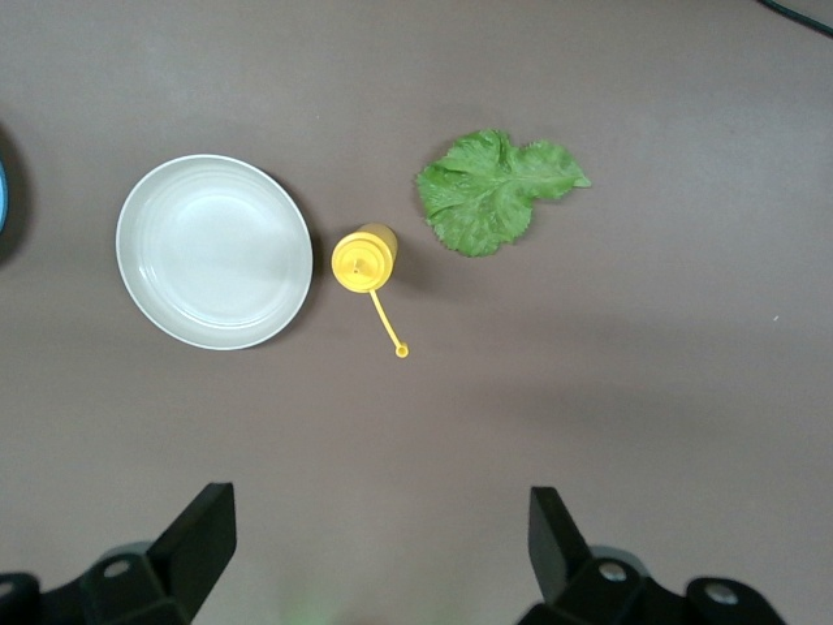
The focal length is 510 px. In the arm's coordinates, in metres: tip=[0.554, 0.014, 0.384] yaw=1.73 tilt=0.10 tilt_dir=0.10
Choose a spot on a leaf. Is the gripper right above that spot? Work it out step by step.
Leaf: pixel (478, 192)
Going straight down, the gripper lands at: (408, 291)
Error right in the image: about 0.072 m
Error up in the image: about 0.104 m
Image right, in the arm's axes = (cos(yaw), sin(yaw)) = (cos(1.73), sin(1.73)) = (-0.159, 0.987)
Image up, in the arm's axes = (-sin(yaw), cos(yaw)) = (-0.987, -0.159)
Move = error right * image right + error up * image up = 0.072 * (-0.159, 0.987) + 0.104 * (-0.987, -0.159) = (-0.114, 0.055) m
New position = tip + move = (0.554, 0.014) + (-0.114, 0.055) = (0.440, 0.069) m
Length of the move = sqrt((-0.114)^2 + 0.055^2) = 0.127 m
Lined up (within 0.02 m)? 0.127 >= 0.02, so no
